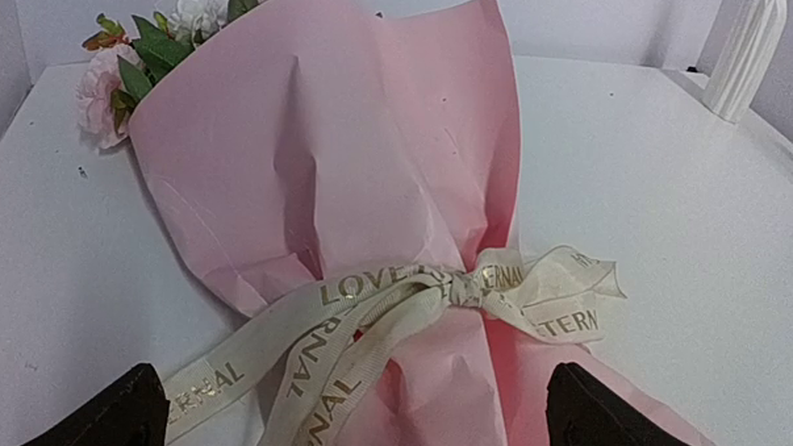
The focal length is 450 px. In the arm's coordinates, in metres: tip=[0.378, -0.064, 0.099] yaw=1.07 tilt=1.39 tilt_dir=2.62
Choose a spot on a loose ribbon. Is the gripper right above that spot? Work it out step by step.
Loose ribbon: at (399, 305)
Spot straight below the gripper: below the image
Offset right in the image ≈ 0.018 m
Offset up in the image ≈ 0.053 m
Image right, in the arm's axes = (cos(yaw), sin(yaw)) = (cos(1.07), sin(1.07)) = (0.480, 0.877)
Image up, in the arm's axes = (-sin(yaw), cos(yaw)) = (-0.877, 0.480)
Move = offset right * image right + offset up * image up = 0.018 * (0.480, 0.877) + 0.053 * (-0.877, 0.480) = (-0.038, 0.041) m
Goal = tip + move = (0.378, -0.064) + (-0.038, 0.041) = (0.340, -0.023) m
Distance to move = sqrt((-0.038)^2 + 0.041^2) = 0.056 m
Lined up (within 0.02 m)? 0.056 >= 0.02, so no
